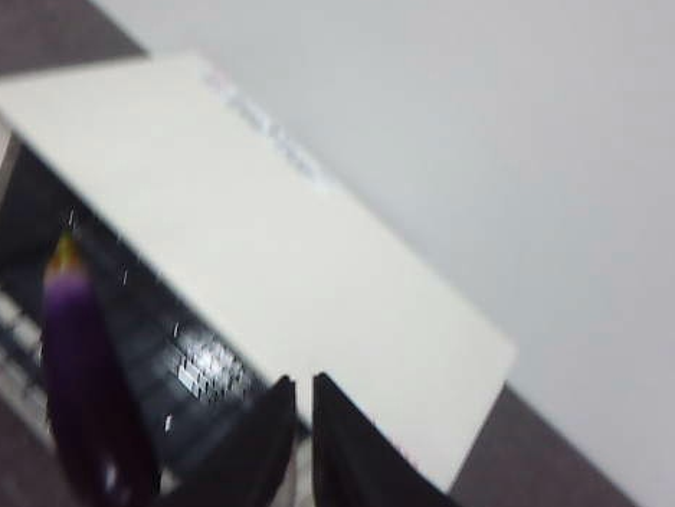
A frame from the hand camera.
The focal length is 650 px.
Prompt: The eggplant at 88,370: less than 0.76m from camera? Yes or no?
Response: Yes.

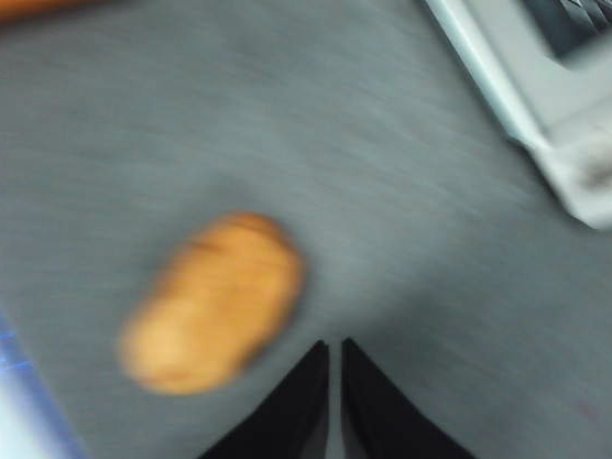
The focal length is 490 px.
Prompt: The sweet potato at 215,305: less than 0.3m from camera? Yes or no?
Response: Yes.

